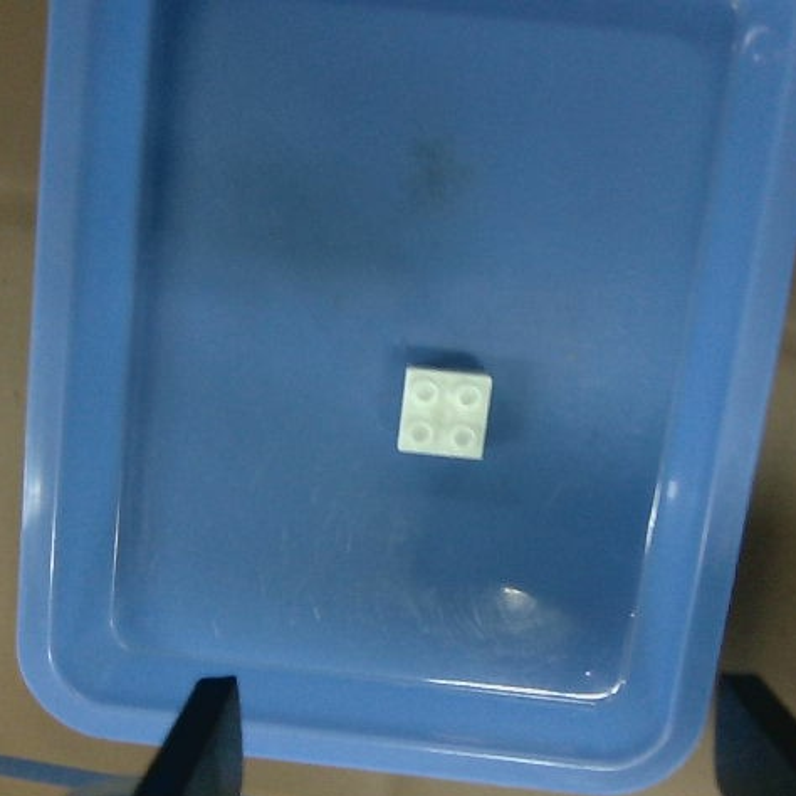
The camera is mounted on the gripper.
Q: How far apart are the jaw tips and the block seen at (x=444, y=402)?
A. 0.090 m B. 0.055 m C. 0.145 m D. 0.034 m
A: C.
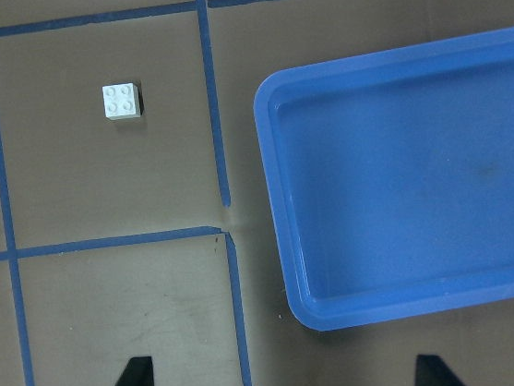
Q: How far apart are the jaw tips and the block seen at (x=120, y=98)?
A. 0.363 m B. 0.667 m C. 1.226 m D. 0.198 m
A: A.
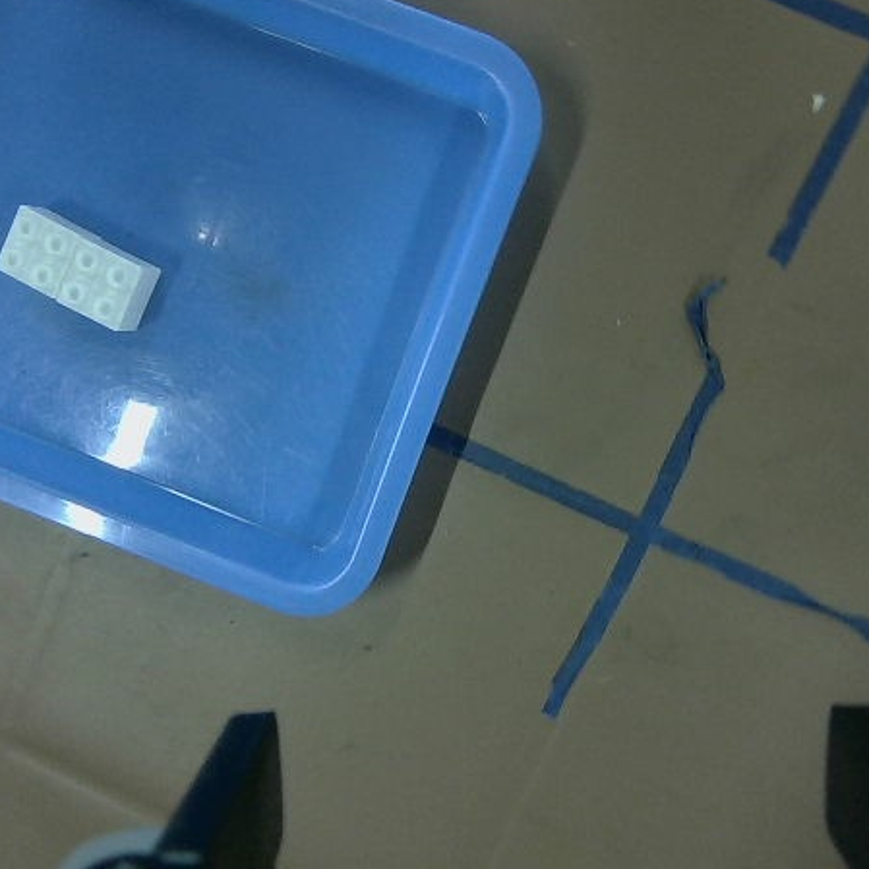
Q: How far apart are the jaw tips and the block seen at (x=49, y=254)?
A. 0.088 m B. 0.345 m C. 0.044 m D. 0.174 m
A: B.
